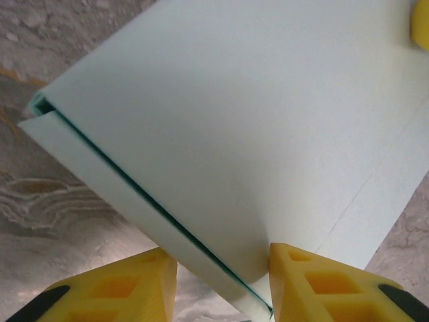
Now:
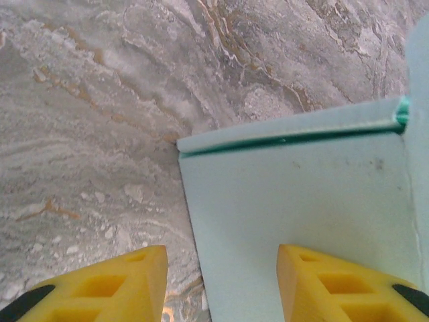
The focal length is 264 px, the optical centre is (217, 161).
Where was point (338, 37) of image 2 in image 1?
out of view
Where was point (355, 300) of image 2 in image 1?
on the gripper
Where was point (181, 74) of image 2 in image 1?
out of view
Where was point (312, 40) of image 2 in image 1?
out of view
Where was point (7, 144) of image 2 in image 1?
out of view
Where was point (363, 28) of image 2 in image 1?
out of view
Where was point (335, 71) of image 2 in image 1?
out of view
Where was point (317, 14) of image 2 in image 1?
out of view
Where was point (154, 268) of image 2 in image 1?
on the gripper
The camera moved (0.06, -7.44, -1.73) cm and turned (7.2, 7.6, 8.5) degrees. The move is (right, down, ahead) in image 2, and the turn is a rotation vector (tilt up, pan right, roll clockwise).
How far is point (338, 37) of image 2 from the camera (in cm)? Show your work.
Match in image 1: out of view, so can't triangulate
Estimated depth ≈ 24.5 cm
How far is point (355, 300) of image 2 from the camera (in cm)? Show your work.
Match in image 1: it moves with the camera, so can't triangulate
Estimated depth ≈ 5.7 cm
